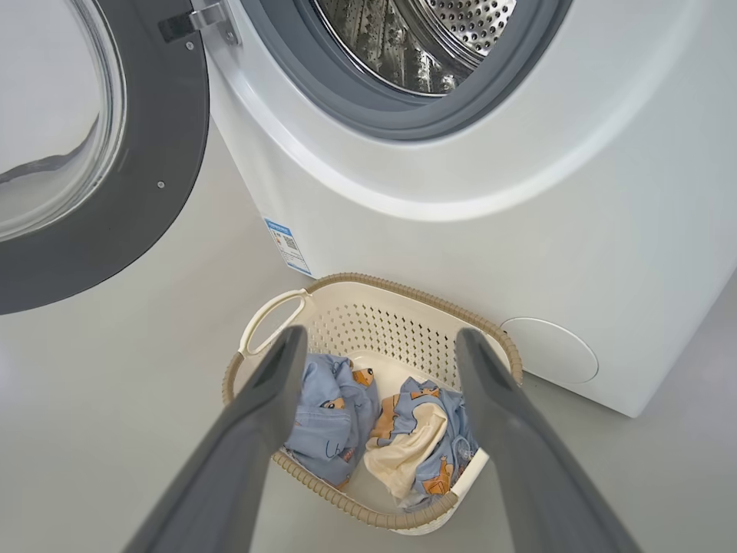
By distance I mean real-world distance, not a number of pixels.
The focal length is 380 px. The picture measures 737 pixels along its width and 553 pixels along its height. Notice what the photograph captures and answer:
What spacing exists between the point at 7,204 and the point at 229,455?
0.47 metres

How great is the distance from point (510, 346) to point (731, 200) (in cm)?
19.8

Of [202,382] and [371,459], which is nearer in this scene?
[371,459]

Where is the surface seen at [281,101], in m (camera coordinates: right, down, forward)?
(-0.097, -0.194, 0.424)

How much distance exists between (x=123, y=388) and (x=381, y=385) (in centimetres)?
41.8

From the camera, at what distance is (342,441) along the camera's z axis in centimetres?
40.0

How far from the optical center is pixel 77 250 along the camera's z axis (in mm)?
424

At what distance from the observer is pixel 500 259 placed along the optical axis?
0.36 m

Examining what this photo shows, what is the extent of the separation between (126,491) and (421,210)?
0.50 metres

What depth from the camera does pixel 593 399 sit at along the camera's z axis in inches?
16.14

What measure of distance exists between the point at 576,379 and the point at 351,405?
9.78 inches

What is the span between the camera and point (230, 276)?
75.5 cm

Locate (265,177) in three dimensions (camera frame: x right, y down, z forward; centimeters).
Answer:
(-14.4, -13.6, 53.0)

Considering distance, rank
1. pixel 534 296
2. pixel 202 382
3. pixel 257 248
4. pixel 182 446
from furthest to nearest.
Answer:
pixel 257 248
pixel 202 382
pixel 182 446
pixel 534 296

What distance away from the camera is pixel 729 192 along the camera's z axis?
0.21 meters

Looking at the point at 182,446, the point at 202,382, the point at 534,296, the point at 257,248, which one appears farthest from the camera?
the point at 257,248

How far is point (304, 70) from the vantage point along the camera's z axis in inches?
15.12

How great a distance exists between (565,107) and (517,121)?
3.5 centimetres

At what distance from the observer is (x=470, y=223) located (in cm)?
35.1

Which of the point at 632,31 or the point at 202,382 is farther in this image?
the point at 202,382

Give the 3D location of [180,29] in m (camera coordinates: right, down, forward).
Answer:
(-0.187, -0.245, 0.371)

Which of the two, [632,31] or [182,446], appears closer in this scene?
[632,31]

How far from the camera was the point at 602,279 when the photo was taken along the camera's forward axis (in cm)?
30.2
